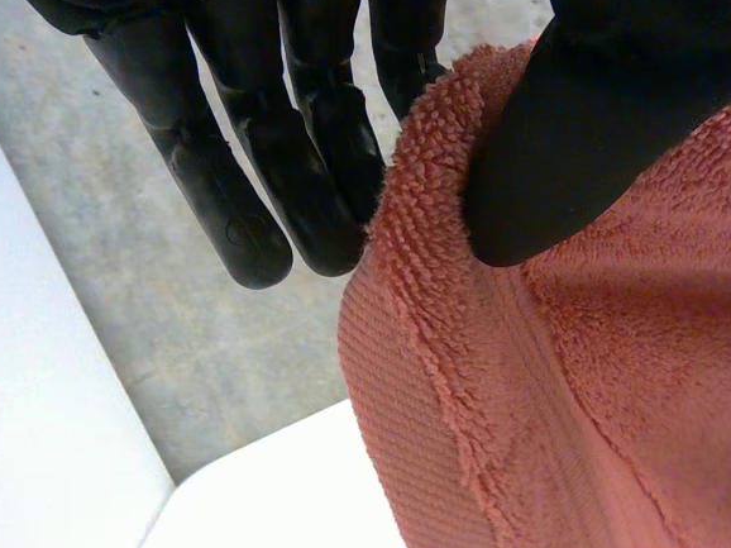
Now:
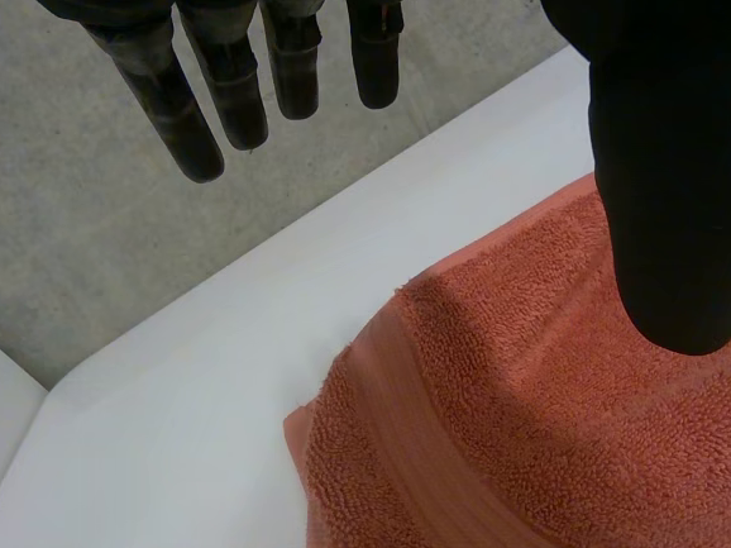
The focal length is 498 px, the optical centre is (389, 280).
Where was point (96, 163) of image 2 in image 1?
[267, 288]
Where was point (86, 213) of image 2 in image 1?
[248, 329]
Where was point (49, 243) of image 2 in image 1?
[213, 350]
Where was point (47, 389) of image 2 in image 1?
[176, 484]
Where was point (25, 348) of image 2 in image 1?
[168, 441]
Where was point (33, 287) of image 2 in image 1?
[190, 387]
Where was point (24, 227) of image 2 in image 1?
[198, 333]
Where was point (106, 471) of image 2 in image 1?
out of view
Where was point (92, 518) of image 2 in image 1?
out of view
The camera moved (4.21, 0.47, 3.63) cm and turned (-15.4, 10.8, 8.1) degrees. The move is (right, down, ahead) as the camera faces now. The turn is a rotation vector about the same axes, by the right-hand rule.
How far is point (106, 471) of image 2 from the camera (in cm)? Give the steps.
Same point in image 1: out of view, so can't triangulate
Depth ≈ 37.2 cm
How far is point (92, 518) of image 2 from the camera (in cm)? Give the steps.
Same point in image 1: out of view, so can't triangulate
Depth ≈ 33.2 cm
